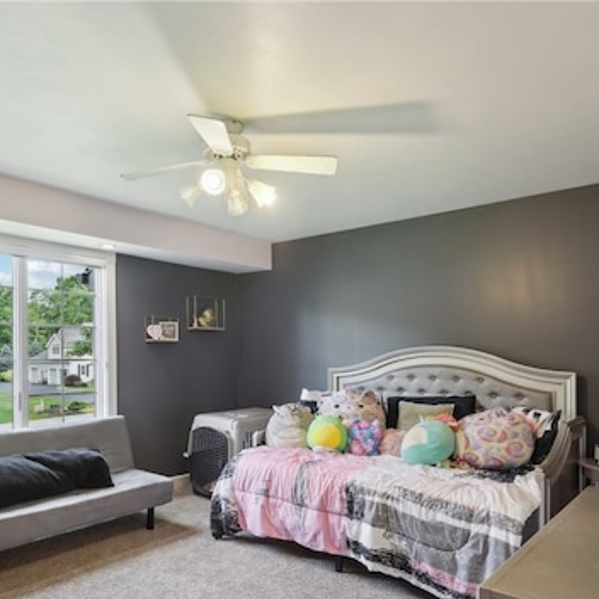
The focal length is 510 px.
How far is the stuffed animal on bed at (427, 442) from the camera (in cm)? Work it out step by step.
Opposite edges: (400, 442), (456, 442)
True size ≈ 34.1 cm
Size in pixels = 456 - 400 = 56 px
Distance from the camera = focal length · true size / size in pixels = 510 · 34.1 / 56 = 310.6 cm
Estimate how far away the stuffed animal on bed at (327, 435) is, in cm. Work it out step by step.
Opposite edges: (306, 433), (347, 433)
True size ≈ 29.0 cm
Size in pixels = 347 - 306 = 41 px
Distance from the camera = focal length · true size / size in pixels = 510 · 29.0 / 41 = 360.7 cm
